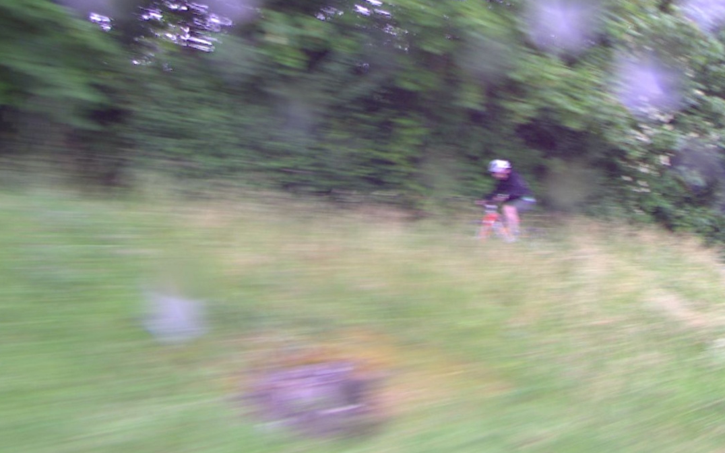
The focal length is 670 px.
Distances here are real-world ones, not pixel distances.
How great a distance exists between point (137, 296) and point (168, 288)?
366 mm

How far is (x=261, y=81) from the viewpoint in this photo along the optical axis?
10.5 m

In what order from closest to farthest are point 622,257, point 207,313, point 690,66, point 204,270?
point 207,313 → point 204,270 → point 622,257 → point 690,66

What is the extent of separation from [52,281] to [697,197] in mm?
15066

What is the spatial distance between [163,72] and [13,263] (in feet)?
20.7

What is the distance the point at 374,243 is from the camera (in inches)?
280

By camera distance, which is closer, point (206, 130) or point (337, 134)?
point (206, 130)

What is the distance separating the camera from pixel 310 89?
10376 mm

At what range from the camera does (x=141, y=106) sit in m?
9.68

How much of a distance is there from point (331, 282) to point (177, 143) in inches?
174

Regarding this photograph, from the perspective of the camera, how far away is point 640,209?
47.9ft

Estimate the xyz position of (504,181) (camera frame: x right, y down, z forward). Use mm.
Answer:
(2307, -700, 10868)

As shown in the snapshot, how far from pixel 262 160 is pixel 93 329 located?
5888mm

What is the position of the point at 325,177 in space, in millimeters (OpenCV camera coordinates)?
(-591, -769, 10886)

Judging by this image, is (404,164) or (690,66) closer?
(404,164)

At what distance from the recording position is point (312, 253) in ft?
22.3

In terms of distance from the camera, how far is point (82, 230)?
5.56 meters

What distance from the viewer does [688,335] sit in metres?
6.22

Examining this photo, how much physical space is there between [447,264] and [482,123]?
6.60 metres

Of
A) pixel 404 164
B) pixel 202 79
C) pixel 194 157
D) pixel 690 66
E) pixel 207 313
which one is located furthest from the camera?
pixel 690 66

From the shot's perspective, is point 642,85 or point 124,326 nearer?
point 124,326

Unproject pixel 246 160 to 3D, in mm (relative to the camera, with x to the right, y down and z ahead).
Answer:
(-1779, -978, 10263)

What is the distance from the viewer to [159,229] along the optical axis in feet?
20.3
